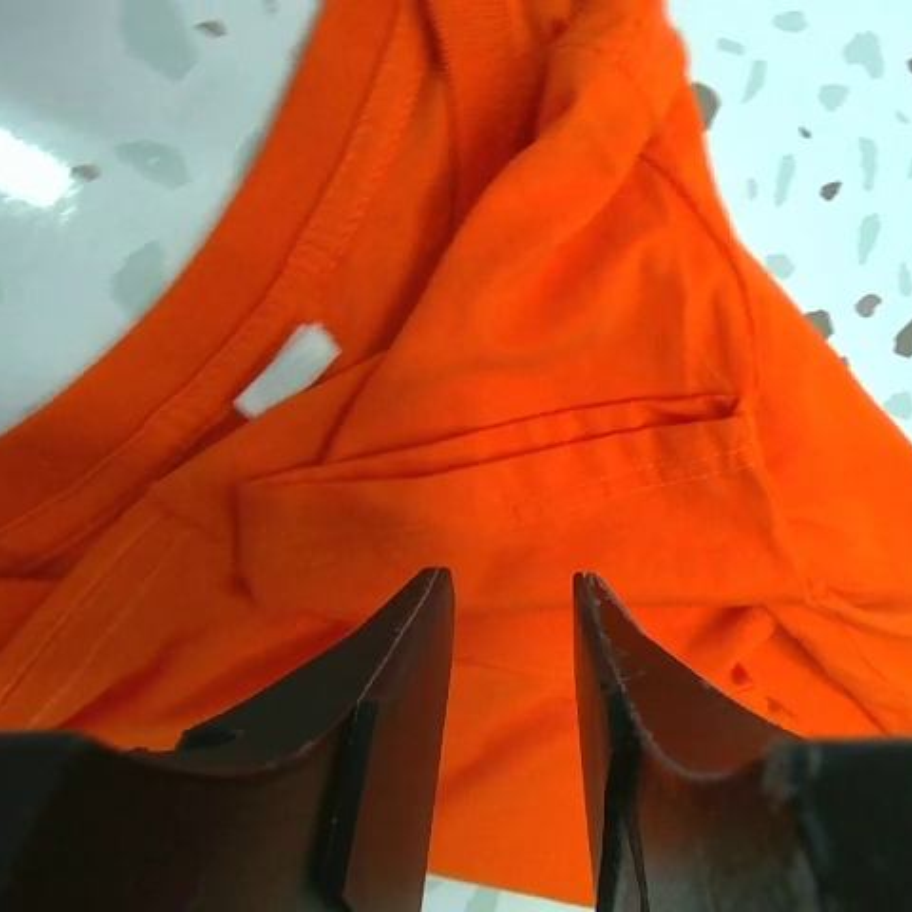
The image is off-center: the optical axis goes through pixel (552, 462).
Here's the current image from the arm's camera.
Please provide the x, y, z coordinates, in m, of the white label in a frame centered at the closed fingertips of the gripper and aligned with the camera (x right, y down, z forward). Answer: [-0.049, -0.051, 0.026]
